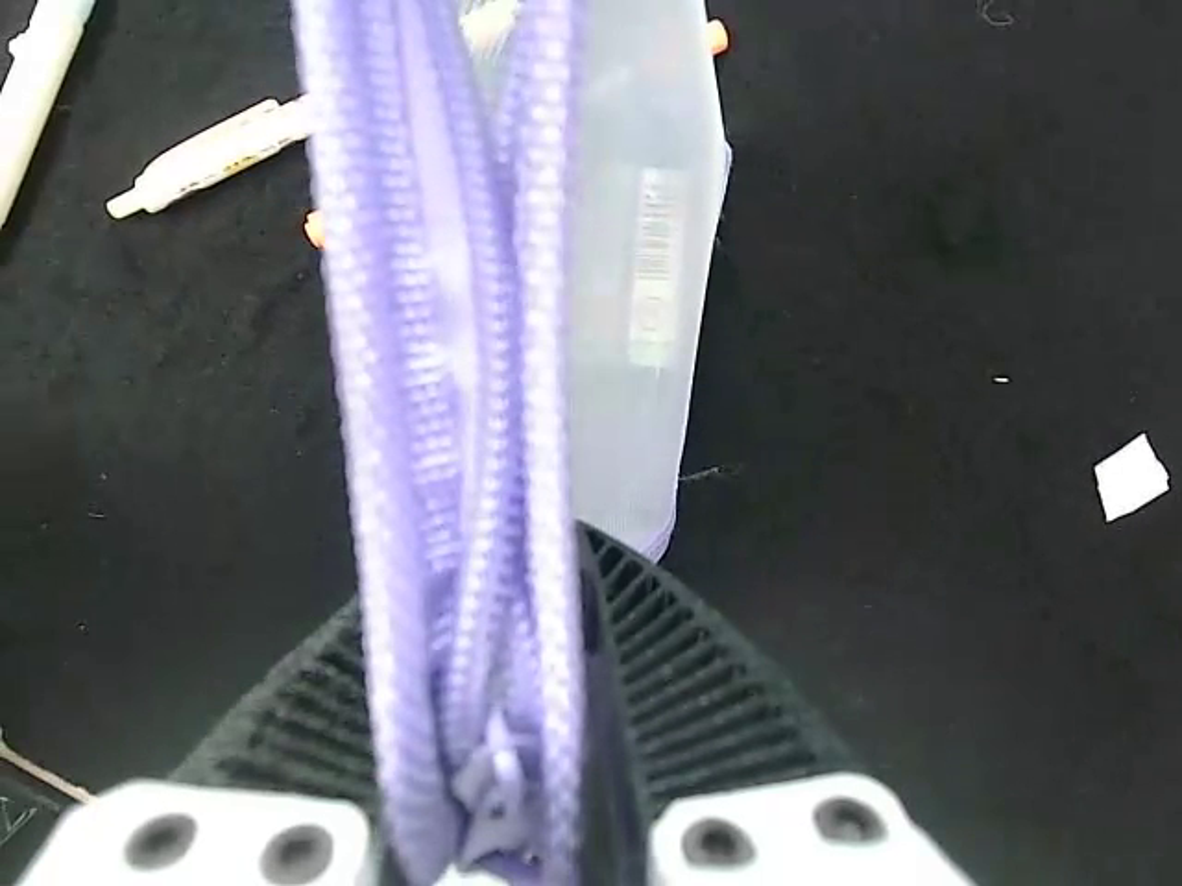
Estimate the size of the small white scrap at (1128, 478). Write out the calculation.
Real span ≈ 2.3 cm
Endpoints: (1100, 495), (1159, 460)
Span in the image = sqrt((1159 - 1100)^2 + (495 - 460)^2) = 69 px
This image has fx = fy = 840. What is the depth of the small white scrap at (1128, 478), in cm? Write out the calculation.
Distance from the camera = focal length * real span / span in the image = 840 * 2.3 / 69 = 28.0 cm
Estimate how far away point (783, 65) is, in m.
0.262
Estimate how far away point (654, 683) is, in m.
0.097
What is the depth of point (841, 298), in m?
0.270
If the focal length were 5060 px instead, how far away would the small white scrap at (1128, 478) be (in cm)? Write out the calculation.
Distance from the camera = focal length * real span / span in the image = 5060 * 2.3 / 69 = 168.7 cm
